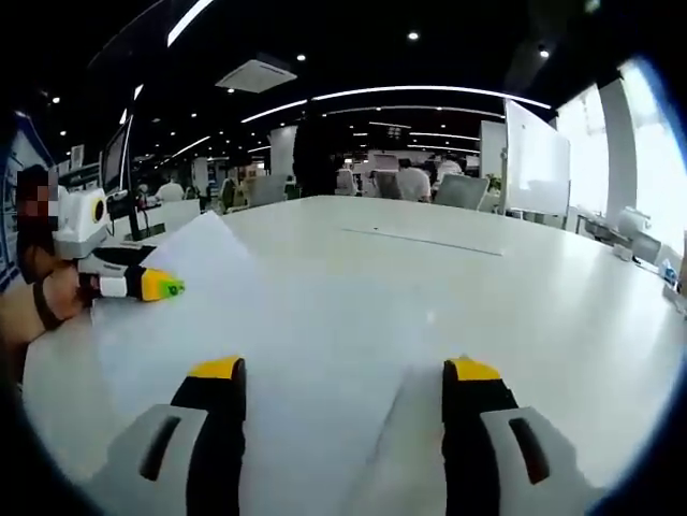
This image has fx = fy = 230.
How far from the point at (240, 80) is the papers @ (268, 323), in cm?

My estimate is 368.4 centimetres.

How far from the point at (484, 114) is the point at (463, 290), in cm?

My estimate is 580.7 centimetres.

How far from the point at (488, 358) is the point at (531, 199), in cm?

My estimate is 131.2 centimetres.

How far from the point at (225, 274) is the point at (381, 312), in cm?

My estimate is 18.1 centimetres.

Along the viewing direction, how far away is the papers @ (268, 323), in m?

0.162 metres from the camera.

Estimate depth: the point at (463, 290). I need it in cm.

Maybe 21.1 centimetres.

